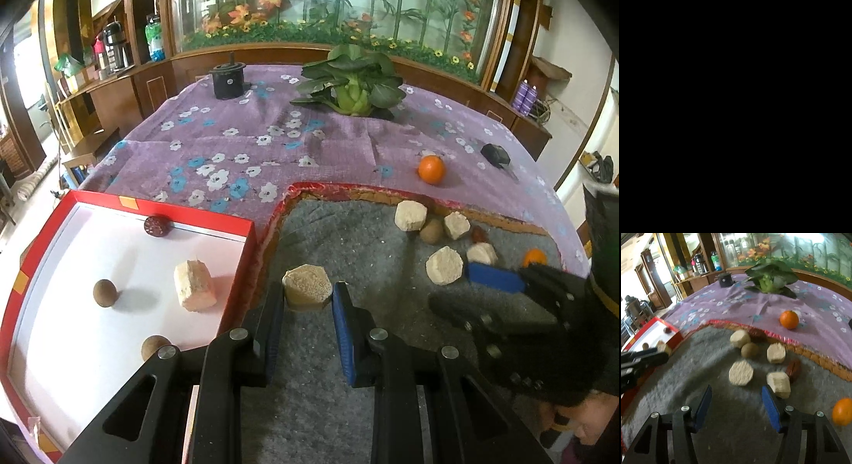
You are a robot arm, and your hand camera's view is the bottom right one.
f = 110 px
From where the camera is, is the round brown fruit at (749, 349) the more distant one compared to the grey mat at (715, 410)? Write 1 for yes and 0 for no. 1
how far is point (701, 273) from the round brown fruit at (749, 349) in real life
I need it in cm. 175.7
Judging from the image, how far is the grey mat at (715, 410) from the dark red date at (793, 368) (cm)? 10.3
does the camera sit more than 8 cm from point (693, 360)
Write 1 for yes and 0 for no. 1
